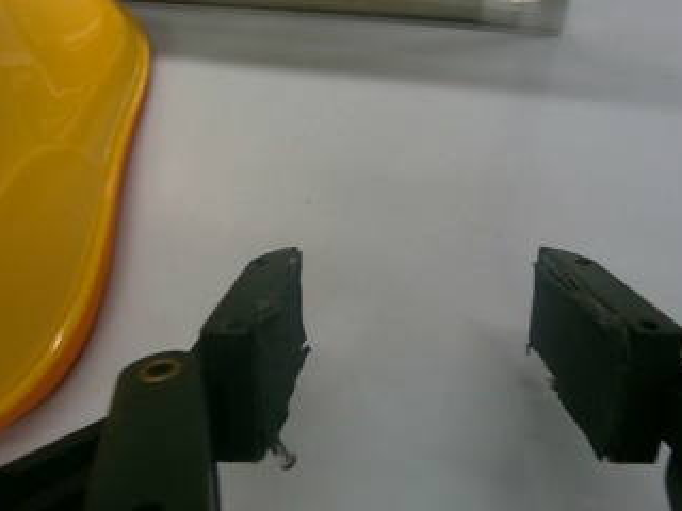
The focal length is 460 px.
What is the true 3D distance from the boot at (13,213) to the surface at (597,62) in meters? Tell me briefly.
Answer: 0.222 metres
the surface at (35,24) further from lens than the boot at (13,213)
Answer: yes
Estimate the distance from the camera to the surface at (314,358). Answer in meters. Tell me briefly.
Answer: Approximately 0.125 metres.
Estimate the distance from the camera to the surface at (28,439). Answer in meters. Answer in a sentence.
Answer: Its depth is about 0.127 metres.
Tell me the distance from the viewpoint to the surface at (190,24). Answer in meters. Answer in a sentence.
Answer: It's 0.231 metres away.
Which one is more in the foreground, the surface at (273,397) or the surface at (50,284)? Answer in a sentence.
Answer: The closer one is the surface at (273,397).
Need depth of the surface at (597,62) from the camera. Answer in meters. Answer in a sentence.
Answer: That's 0.170 metres.
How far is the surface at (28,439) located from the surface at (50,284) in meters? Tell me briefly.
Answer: roughly 0.048 metres
